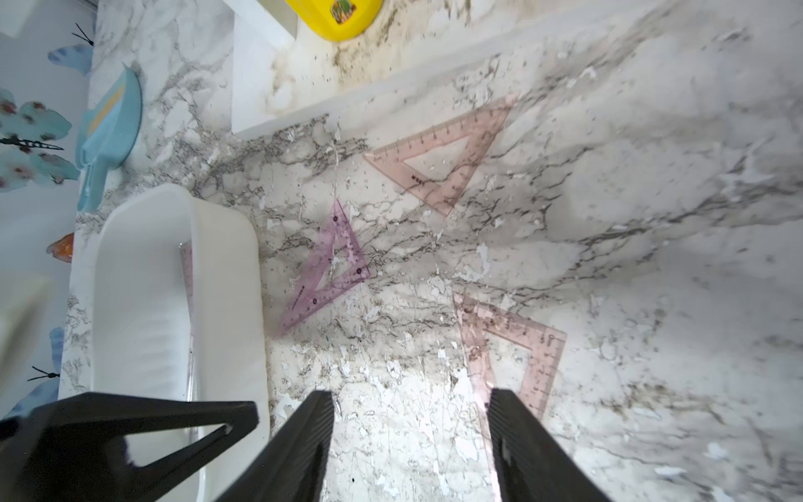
<question>how do i move the hand so it points straight at the red ruler located at x=481, y=124, left/right and up/down
Roughly is fine.</question>
<answer>right 51 mm / up 73 mm</answer>
<question>Forward distance along the tool axis, fingertips to the red ruler located at x=481, y=124? Roughly is fine.</question>
<answer>roughly 143 mm</answer>
